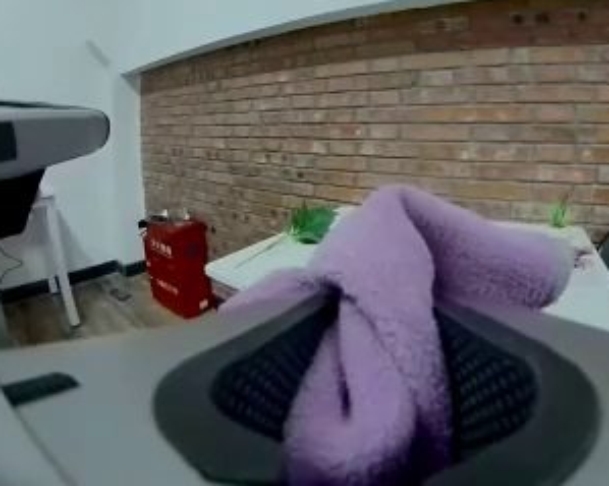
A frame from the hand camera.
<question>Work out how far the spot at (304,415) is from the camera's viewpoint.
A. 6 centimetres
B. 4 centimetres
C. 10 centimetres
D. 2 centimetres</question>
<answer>C</answer>
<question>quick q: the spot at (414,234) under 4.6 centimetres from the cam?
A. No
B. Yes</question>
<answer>A</answer>
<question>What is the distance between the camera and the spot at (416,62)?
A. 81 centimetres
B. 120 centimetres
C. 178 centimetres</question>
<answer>A</answer>
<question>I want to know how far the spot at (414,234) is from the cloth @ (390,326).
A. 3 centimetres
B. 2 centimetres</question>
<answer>A</answer>
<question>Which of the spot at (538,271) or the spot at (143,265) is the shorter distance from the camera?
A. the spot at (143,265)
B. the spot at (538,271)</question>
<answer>B</answer>
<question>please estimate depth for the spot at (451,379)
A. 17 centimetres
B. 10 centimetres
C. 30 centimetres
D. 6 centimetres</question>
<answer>B</answer>
